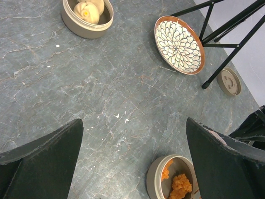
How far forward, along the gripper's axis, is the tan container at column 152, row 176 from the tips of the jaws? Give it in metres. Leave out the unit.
0.033
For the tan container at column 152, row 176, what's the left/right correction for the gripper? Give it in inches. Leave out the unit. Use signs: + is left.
-1.4
